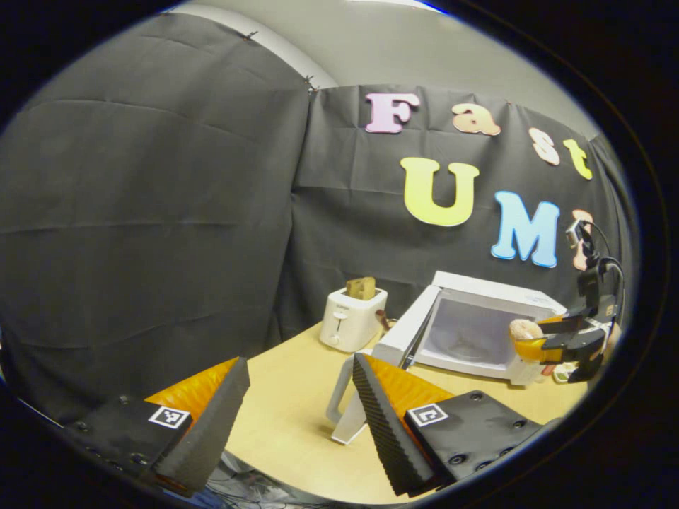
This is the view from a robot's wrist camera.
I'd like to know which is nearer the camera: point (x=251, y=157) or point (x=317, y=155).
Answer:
point (x=251, y=157)
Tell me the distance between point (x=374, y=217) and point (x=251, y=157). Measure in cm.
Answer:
61.0 centimetres
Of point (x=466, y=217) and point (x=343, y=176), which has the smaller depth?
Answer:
point (x=466, y=217)
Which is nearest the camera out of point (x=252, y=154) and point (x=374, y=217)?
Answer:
point (x=252, y=154)
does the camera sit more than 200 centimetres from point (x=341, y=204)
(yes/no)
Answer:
no
